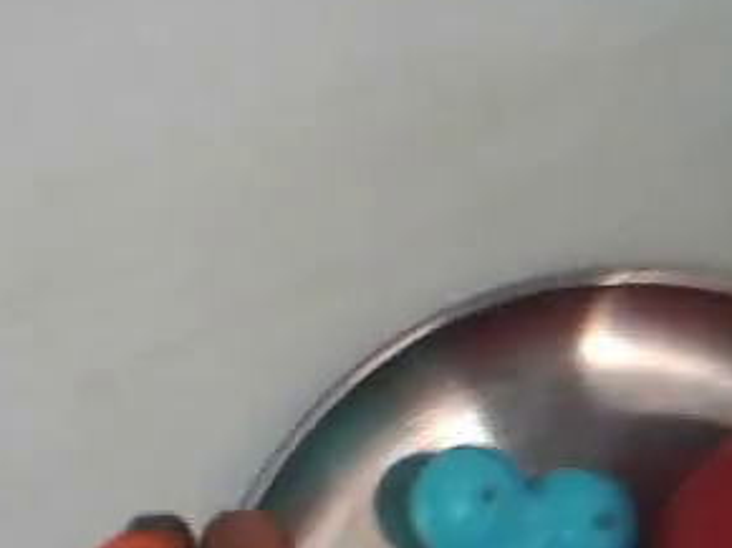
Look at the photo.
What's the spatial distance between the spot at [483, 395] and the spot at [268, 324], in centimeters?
approximately 6.3 centimeters
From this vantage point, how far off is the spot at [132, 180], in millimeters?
approximately 357 millimeters
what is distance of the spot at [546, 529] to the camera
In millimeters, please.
approximately 326 millimeters
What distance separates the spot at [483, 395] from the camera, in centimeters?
approximately 35.5 centimeters
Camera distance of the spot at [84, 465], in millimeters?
approximately 332 millimeters
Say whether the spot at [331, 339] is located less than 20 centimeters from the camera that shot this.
nope
